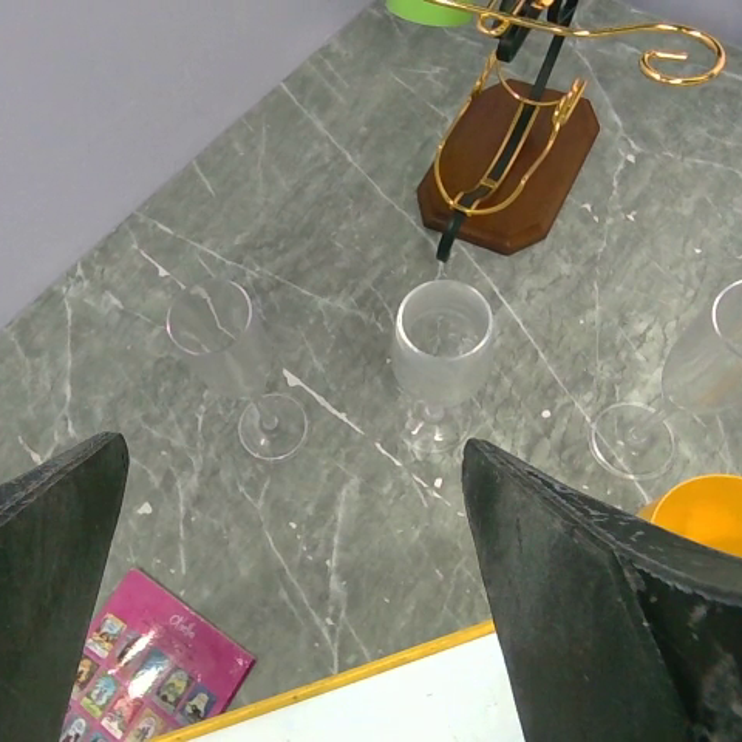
Reading the scene left to right like a line of text, which comes first, the pink booklet at (161, 671) or the gold curled hook at (504, 22)?
the pink booklet
Would turning the camera right swing it toward or away from the pink booklet at (161, 671)?
away from
If you counted objects on each side of the photo's vertical midline, which side's count, left or right, would include the gold curled hook at (504, 22)?
right
With y measured downward from the top of the image, whose center has the higher y number, the gold curled hook at (504, 22) or the pink booklet at (161, 671)?
the pink booklet
